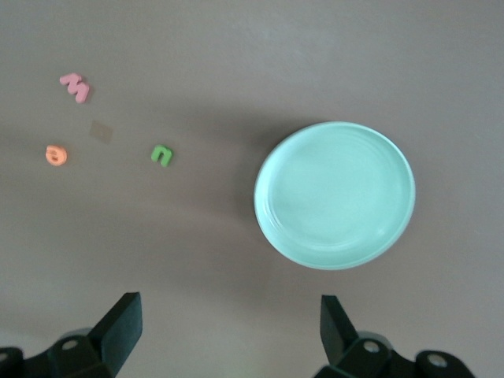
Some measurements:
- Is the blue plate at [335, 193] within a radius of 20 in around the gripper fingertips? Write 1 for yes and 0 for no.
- 1
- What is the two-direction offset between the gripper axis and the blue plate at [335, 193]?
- 4.7 in to the right / 1.1 in up
